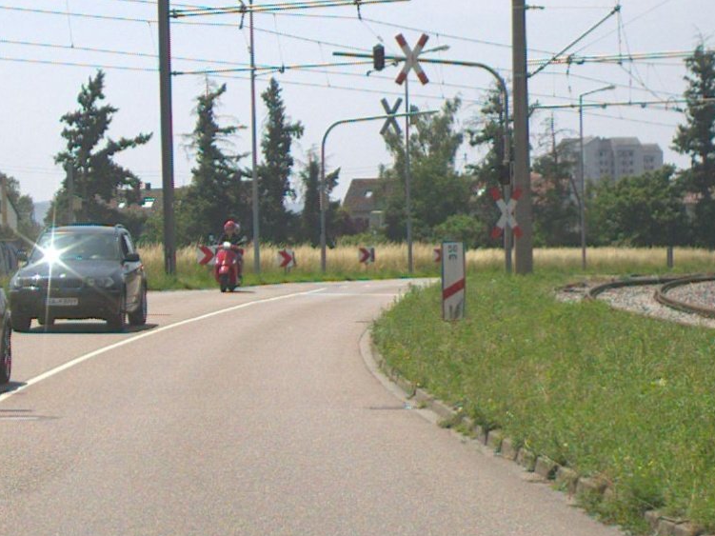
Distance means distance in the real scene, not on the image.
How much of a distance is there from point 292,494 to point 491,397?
328 inches

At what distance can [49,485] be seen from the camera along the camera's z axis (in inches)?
848

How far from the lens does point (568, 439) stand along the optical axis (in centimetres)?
2309

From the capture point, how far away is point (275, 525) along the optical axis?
61.1 ft

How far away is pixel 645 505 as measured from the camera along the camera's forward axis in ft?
61.8

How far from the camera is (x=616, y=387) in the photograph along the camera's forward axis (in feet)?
85.6

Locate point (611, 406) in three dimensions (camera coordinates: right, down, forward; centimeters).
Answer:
(192, 105, 2482)

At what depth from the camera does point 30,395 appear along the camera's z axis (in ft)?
110

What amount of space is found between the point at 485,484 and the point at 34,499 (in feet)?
10.8

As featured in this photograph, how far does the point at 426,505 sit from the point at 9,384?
14214 millimetres

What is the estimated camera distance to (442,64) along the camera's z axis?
79.1 meters

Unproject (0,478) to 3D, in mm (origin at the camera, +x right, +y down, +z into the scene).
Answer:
(-2445, 1435, 22266)

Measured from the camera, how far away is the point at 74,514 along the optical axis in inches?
750

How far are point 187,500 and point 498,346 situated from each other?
51.5ft

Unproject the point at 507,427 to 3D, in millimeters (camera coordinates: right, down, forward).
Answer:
(1187, 1261, 25914)

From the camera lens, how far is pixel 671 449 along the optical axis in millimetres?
20835

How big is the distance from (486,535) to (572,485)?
3.70 m

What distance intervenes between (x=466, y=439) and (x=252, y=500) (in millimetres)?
6512
